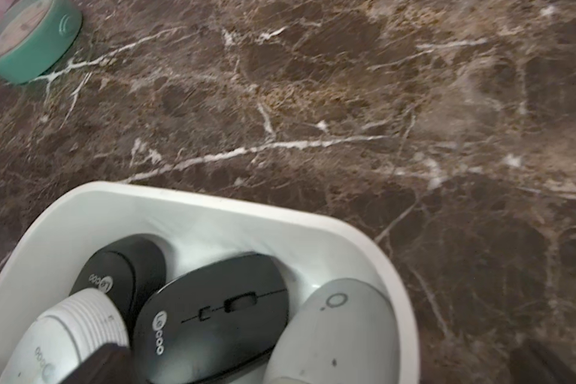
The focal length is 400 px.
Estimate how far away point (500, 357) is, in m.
0.182
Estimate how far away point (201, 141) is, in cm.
33.2
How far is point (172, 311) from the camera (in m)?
0.227
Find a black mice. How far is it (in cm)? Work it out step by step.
Position in the image: (212, 323)
Edge pixels: (180, 277), (231, 380)
Span in the image = sqrt((231 - 180)^2 + (380 - 277)^2) = 115 px
Physical span ≈ 6.1 cm
Distance = focal length * physical span / span in the image = 400 * 6.1 / 115 = 21.2 cm
